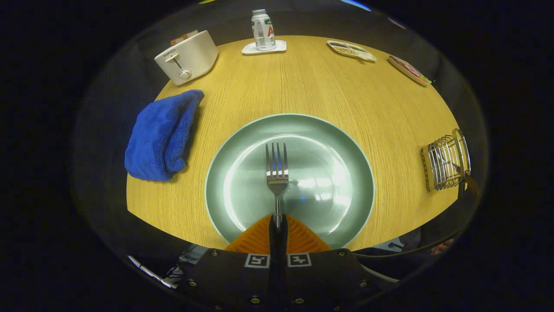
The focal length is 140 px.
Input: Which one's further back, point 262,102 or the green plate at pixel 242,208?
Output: point 262,102
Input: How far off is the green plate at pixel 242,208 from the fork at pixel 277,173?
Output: roughly 65 millimeters
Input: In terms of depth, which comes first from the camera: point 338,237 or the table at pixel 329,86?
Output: point 338,237
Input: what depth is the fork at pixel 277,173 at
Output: roughly 155 millimeters
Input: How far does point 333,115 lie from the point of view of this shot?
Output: roughly 199 millimeters
